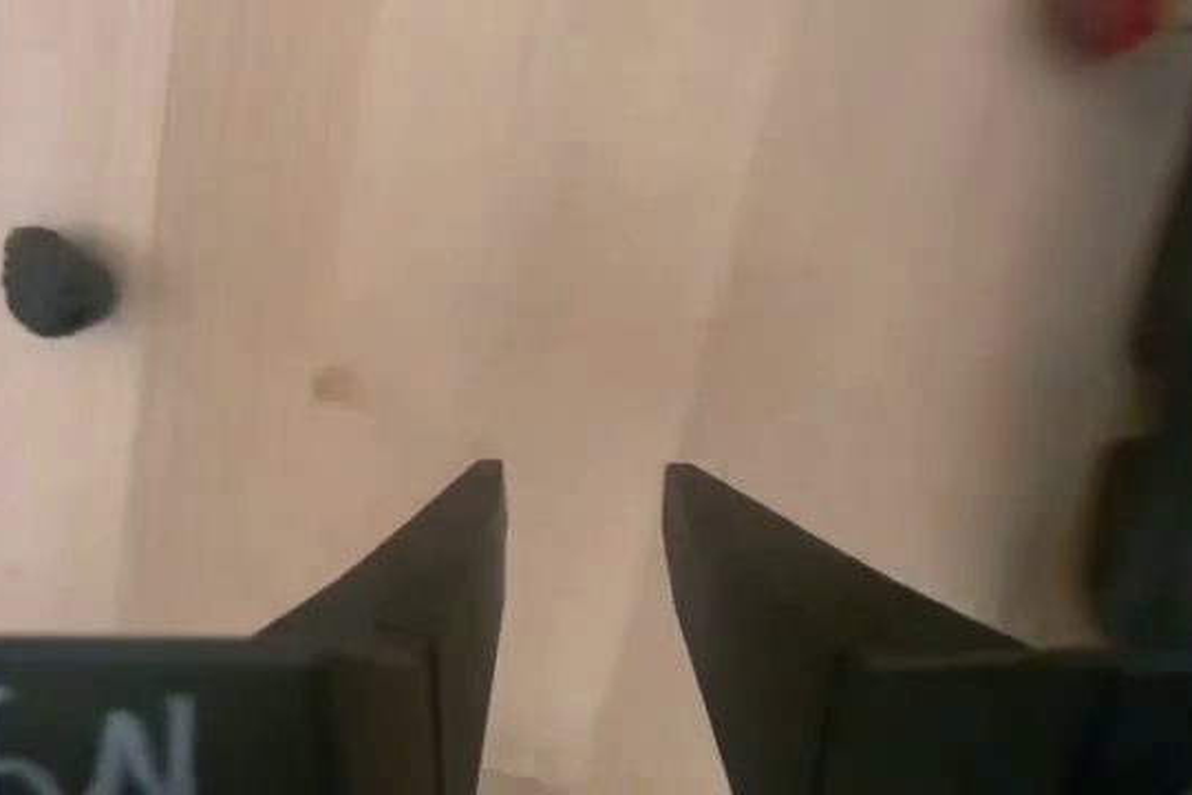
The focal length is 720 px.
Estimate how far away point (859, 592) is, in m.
0.067
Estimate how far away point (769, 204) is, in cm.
17.0
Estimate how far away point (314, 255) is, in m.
0.179
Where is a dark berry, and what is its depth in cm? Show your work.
Location: (54, 281)
Endpoints: (16, 316), (83, 249)
Size in pixels = sqrt((83 - 16)**2 + (316 - 249)**2) = 95 px
True size ~ 2.2 cm
Depth = focal length * true size / size in pixels = 720 * 2.2 / 95 = 16.7 cm
